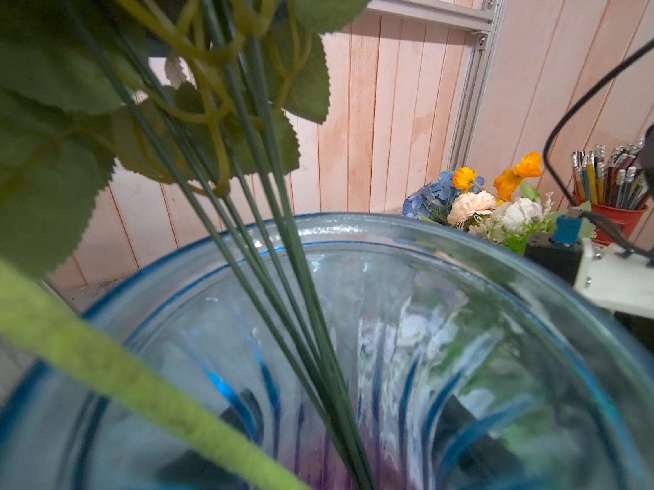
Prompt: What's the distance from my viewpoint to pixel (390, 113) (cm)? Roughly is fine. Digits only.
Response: 59

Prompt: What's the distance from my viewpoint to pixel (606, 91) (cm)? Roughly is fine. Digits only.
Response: 46

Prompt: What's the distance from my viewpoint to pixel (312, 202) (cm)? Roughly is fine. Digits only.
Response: 58

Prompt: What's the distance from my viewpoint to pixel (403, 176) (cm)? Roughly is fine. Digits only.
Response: 67

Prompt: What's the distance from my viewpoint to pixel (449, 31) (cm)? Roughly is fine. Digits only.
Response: 57

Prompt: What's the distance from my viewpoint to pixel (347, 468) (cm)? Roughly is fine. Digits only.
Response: 6

